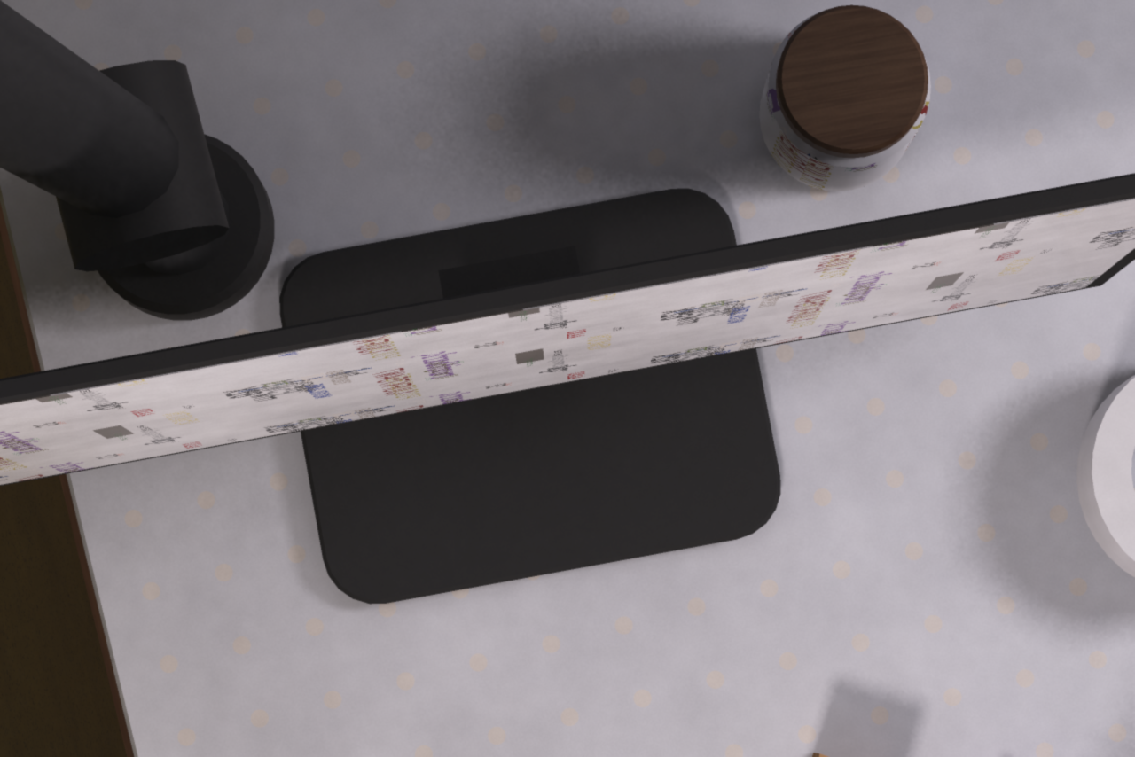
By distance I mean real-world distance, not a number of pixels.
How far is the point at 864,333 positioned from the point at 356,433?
24.7cm

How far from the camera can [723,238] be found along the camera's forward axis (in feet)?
5.29

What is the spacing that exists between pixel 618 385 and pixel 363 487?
5.13 inches

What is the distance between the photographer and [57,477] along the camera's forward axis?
8.015 ft

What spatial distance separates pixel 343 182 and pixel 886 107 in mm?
271

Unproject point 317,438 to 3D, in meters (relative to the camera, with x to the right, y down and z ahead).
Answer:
(-0.119, 0.028, 1.603)

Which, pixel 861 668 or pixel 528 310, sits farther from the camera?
pixel 861 668

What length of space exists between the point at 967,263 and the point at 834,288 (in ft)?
0.17

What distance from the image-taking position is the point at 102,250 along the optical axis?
1394 millimetres

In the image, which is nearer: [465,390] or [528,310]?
[528,310]

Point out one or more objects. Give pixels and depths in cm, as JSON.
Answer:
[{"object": "jar", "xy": [844, 97], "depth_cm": 152.7}]

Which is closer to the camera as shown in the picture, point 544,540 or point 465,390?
point 465,390

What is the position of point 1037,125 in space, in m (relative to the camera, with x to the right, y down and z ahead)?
(0.226, -0.122, 1.627)

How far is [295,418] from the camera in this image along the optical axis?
4.818ft

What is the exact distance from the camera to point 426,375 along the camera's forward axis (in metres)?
1.39

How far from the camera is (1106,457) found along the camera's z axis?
5.130 ft

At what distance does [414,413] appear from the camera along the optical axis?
160.4cm

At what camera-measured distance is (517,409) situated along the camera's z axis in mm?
1604
